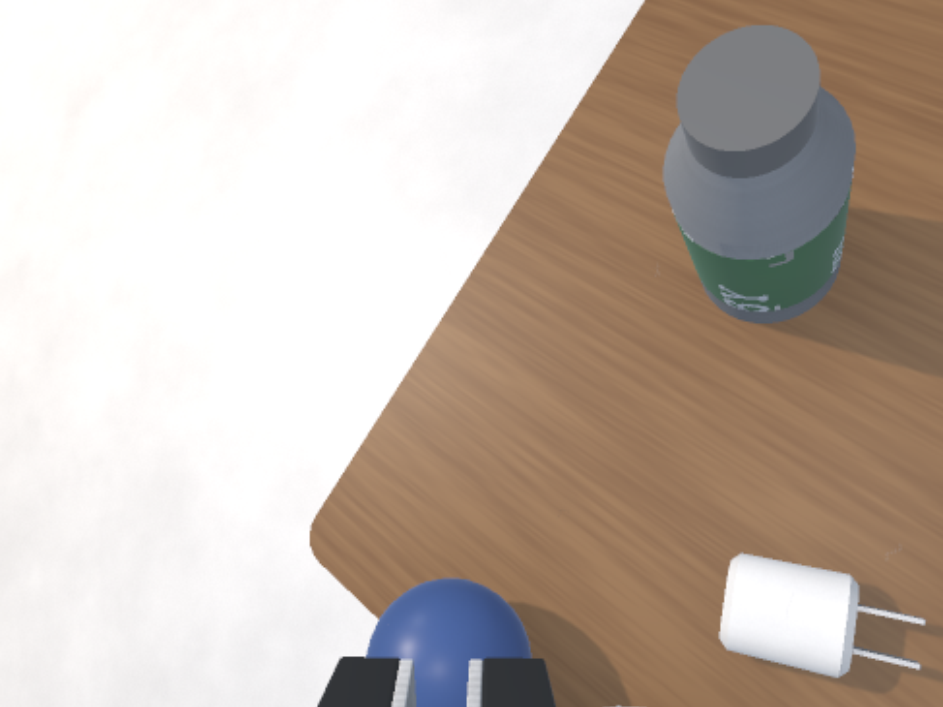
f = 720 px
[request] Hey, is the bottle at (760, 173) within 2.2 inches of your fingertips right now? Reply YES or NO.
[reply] NO
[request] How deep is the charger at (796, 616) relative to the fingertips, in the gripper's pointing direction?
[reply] 9.0 centimetres
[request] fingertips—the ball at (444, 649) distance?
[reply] 11.4 centimetres
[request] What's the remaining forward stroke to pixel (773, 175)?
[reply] 9.2 centimetres
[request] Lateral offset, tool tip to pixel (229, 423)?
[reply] 12.2 centimetres left
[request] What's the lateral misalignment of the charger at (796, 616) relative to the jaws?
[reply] 9.8 centimetres right
